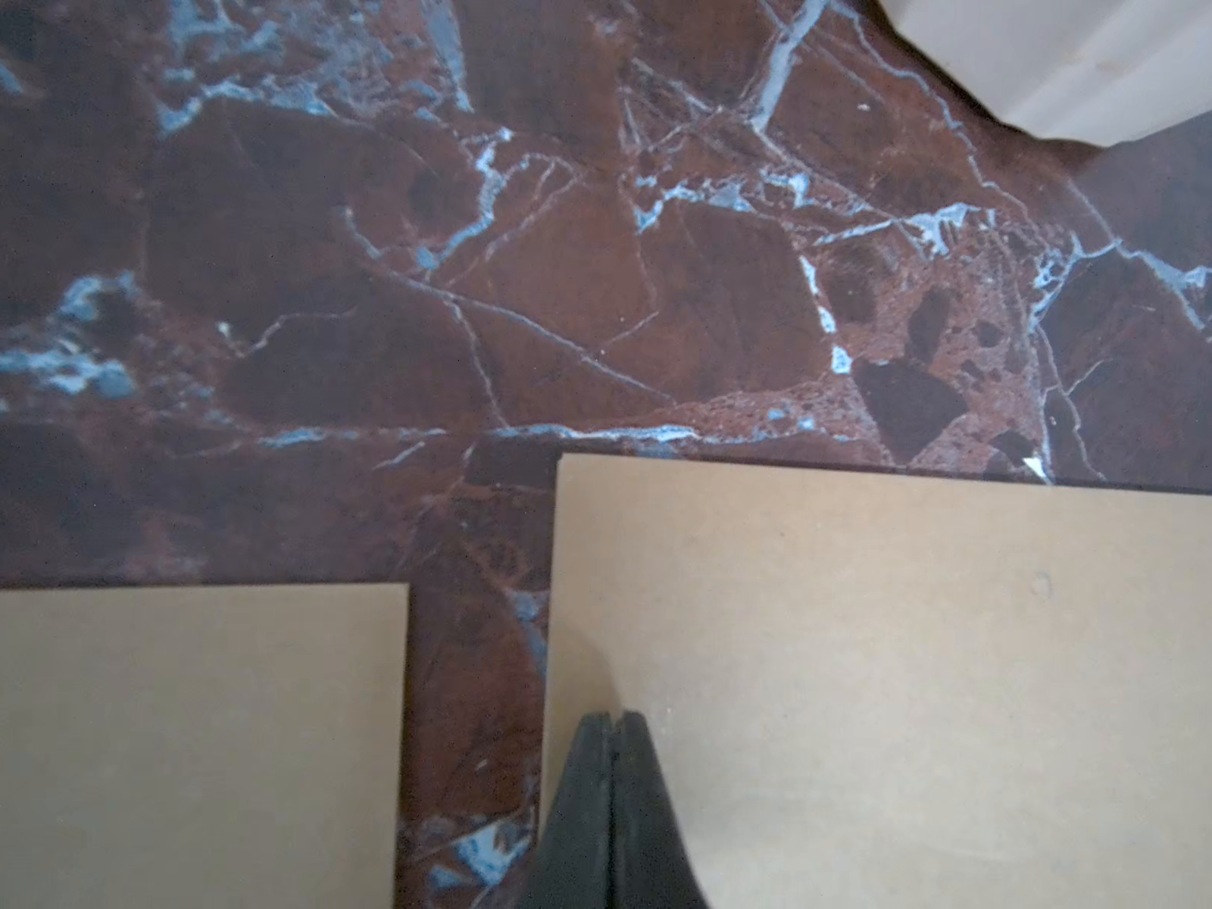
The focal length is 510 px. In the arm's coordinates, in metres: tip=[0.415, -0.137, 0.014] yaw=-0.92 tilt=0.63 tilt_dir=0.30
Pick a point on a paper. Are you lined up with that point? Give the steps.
Paper: pixel (995, 695)
Spot straight below the gripper: (609, 736)
Error right in the image ≈ 0.090 m
Error up in the image ≈ 0.001 m
Image right, in the arm's axes = (cos(yaw), sin(yaw)) = (cos(-0.92), sin(-0.92)) = (0.606, -0.796)
Image up, in the arm's axes = (-sin(yaw), cos(yaw)) = (0.796, 0.606)
Move = error right × image right + error up × image up = 0.090 × (0.606, -0.796) + 0.001 × (0.796, 0.606) = (0.055, -0.071) m
New position = tip + move = (0.415, -0.137) + (0.055, -0.071) = (0.470, -0.208) m
Length of the move = √(0.055² + (-0.071)²) = 0.090 m
Lined up (within 0.02 m)? 0.090 ≥ 0.02, so no
